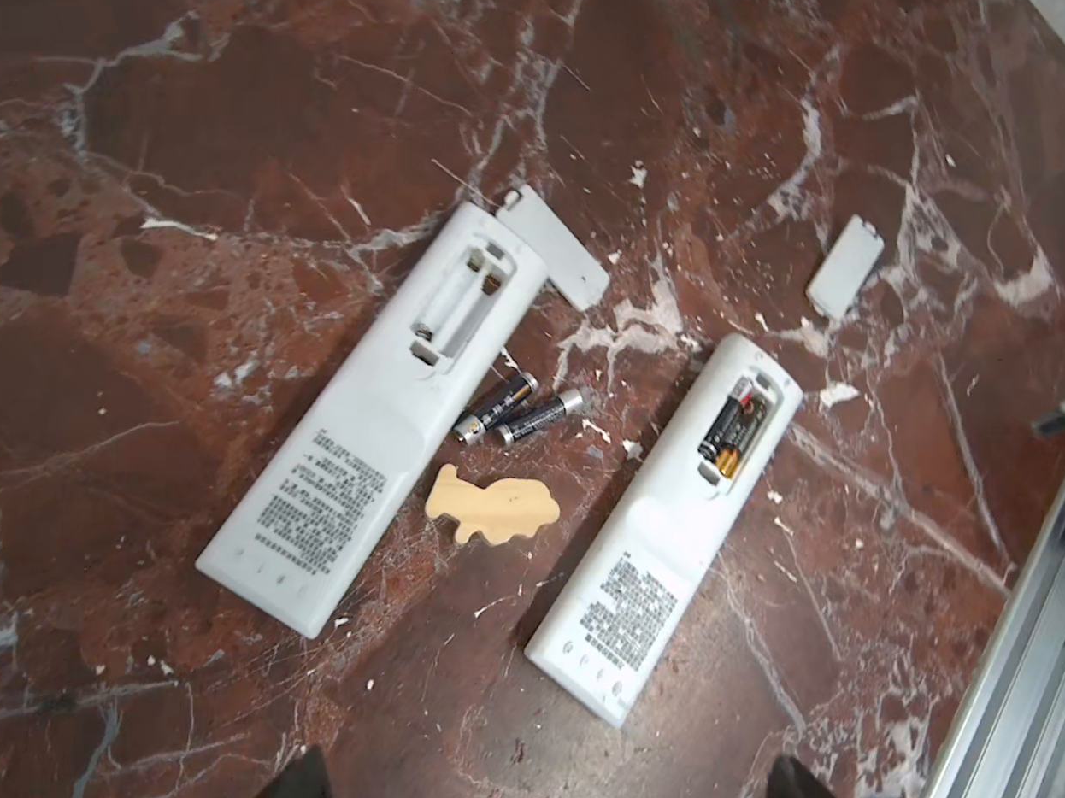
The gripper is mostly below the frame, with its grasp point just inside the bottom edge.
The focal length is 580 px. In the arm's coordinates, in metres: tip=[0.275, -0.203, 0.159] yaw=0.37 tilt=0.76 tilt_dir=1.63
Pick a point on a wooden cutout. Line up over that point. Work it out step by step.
Wooden cutout: pixel (497, 514)
Going straight down, the gripper lands at: (436, 690)
Gap right in the picture ≈ 0.022 m
Gap up in the picture ≈ 0.067 m
Picture right, in the arm's axes = (cos(yaw), sin(yaw)) = (cos(0.37), sin(0.37)) = (0.932, 0.362)
Picture up, in the arm's axes = (-sin(yaw), cos(yaw)) = (-0.362, 0.932)
Move = gap right × picture right + gap up × picture up = 0.022 × (0.932, 0.362) + 0.067 × (-0.362, 0.932) = (-0.004, 0.070) m
New position = tip + move = (0.275, -0.203) + (-0.004, 0.070) = (0.271, -0.133) m
Length of the move = √((-0.004)² + 0.070²) = 0.070 m
Lined up before moving (within 0.02 m)? 0.070 ≥ 0.02, so no
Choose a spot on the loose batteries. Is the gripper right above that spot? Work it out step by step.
Loose batteries: pixel (539, 419)
Going straight down, the gripper lands at: (436, 690)
Gap right in the picture ≈ 0.040 m
Gap up in the picture ≈ 0.107 m
Picture right, in the arm's axes = (cos(yaw), sin(yaw)) = (cos(0.37), sin(0.37)) = (0.932, 0.362)
Picture up, in the arm's axes = (-sin(yaw), cos(yaw)) = (-0.362, 0.932)
Move = gap right × picture right + gap up × picture up = 0.040 × (0.932, 0.362) + 0.107 × (-0.362, 0.932) = (-0.001, 0.114) m
New position = tip + move = (0.275, -0.203) + (-0.001, 0.114) = (0.274, -0.089) m
Length of the move = √((-0.001)² + 0.114²) = 0.114 m
Lined up (within 0.02 m)? 0.114 ≥ 0.02, so no
